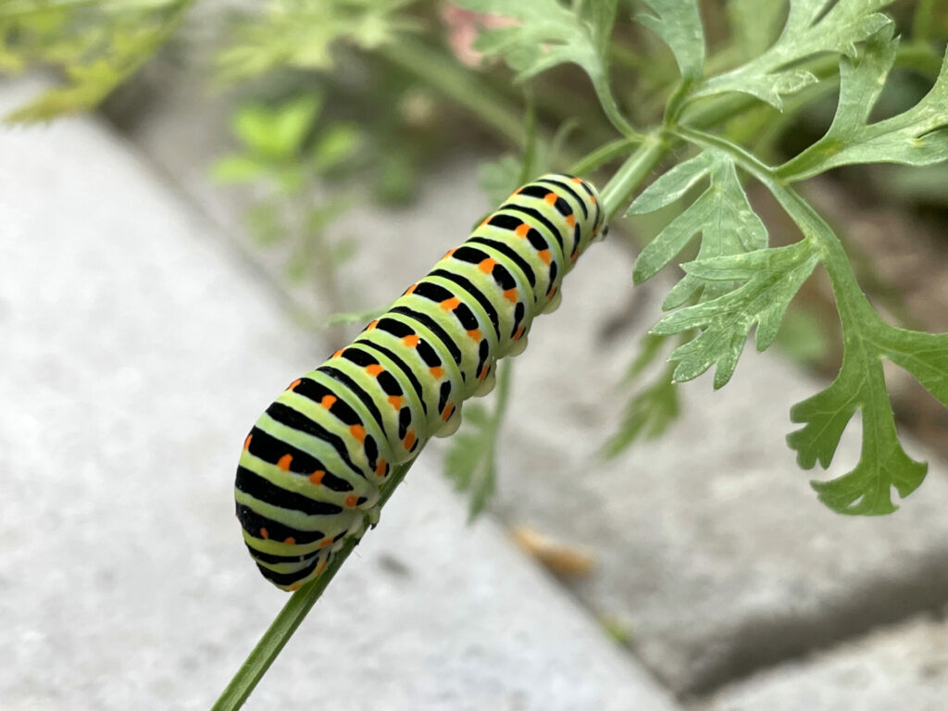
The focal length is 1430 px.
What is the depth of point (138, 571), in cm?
13.8
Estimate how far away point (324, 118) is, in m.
0.245
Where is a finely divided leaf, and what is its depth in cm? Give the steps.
Position in the image: (738, 306)
Edge pixels: (675, 368), (805, 240)
Size in the image = √((805 − 675)² + (368 − 240)²) = 182 px
Real size ≈ 1.3 cm
Depth = focal length × real size ÷ size in the image = 1430 × 1.3 ÷ 182 = 10.2 cm
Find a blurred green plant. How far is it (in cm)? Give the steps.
Position in the image: (294, 185)
Edge pixels: (272, 106), (330, 310)
Size in the image = √((330 − 272)² + (310 − 106)²) = 212 px
Real size ≈ 3.0 cm
Depth = focal length × real size ÷ size in the image = 1430 × 3.0 ÷ 212 = 20.2 cm
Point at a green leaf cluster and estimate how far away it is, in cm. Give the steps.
Position in the image: (479, 447)
Edge pixels: (469, 519), (500, 364)
Size in the image = √((500 − 469)² + (519 − 364)²) = 158 px
Real size ≈ 1.5 cm
Depth = focal length × real size ÷ size in the image = 1430 × 1.5 ÷ 158 = 13.6 cm
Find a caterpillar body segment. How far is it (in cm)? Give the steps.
Position in the image: (403, 379)
Edge pixels: (249, 549), (585, 182)
Size in the image = √((585 − 249)² + (549 − 182)²) = 498 px
Real size ≈ 3.5 cm
Depth = focal length × real size ÷ size in the image = 1430 × 3.5 ÷ 498 = 10.1 cm
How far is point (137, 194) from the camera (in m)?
0.208
